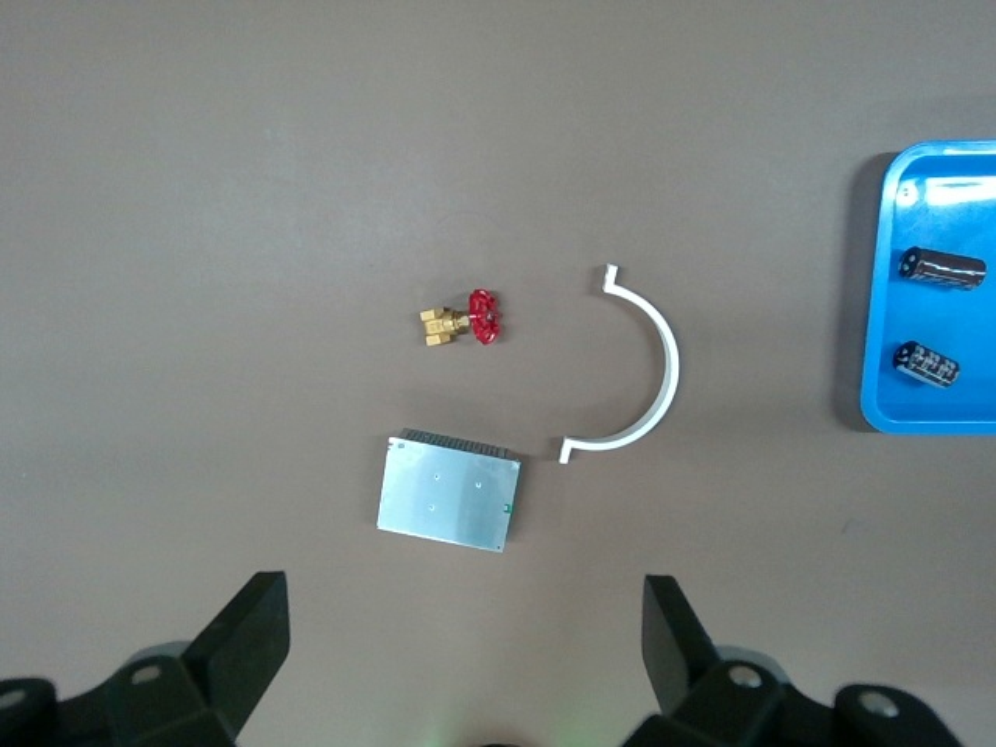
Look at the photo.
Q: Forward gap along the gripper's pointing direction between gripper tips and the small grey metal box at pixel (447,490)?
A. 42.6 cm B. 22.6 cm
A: A
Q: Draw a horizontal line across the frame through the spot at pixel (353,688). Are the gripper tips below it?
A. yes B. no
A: B
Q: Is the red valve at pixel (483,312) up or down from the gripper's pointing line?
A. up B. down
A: A
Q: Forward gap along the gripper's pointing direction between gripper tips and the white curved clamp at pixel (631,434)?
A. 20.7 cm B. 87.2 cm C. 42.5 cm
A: C
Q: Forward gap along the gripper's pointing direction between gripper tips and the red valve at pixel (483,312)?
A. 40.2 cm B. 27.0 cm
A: A
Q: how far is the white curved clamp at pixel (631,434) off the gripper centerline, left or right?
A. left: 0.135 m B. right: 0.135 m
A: B
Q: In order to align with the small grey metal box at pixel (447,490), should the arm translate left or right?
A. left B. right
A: A
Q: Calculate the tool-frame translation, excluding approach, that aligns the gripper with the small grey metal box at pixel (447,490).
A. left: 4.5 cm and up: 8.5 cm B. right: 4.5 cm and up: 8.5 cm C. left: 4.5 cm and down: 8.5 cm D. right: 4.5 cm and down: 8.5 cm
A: C
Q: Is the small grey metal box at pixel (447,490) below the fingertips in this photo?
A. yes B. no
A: B
